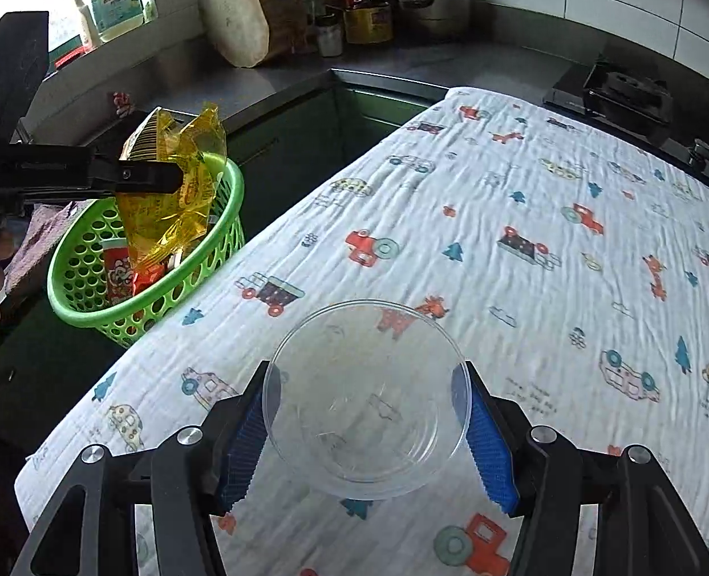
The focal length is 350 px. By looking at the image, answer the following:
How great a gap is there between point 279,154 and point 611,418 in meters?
0.694

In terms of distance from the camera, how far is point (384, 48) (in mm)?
717

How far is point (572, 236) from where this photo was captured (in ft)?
0.847

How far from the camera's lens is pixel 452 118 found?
0.407 metres

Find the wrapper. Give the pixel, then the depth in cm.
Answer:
[175,199], 19.2 cm

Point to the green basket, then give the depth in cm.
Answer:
[80, 302], 32.5 cm

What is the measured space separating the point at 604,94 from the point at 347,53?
1.953 feet

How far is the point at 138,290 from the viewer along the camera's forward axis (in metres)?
0.303

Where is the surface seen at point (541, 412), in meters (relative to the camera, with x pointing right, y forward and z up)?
(0.110, 0.178, -0.074)

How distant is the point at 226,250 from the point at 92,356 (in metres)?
0.430

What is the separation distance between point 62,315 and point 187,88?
0.733 meters

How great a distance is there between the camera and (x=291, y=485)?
0.564 feet

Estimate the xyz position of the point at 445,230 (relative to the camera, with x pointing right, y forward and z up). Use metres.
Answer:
(0.075, 0.278, 0.047)

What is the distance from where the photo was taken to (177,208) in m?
0.195

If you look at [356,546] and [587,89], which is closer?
[356,546]

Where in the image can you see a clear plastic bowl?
(365, 399)

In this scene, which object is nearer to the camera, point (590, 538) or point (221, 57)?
point (590, 538)

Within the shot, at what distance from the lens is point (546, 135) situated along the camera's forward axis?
37.1cm

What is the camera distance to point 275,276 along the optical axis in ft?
0.879

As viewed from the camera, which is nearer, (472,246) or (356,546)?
(356,546)
